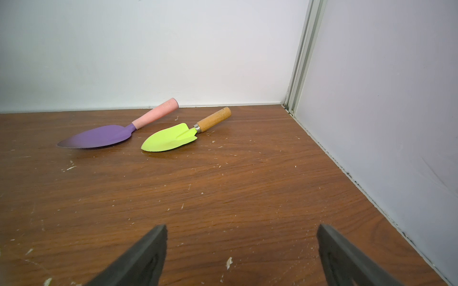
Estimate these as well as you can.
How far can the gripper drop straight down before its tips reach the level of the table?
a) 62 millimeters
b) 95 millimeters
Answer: b
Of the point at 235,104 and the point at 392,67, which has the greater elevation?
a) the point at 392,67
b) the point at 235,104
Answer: a
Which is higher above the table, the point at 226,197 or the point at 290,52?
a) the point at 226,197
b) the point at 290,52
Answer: b
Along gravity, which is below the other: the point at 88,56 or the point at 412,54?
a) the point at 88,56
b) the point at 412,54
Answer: a
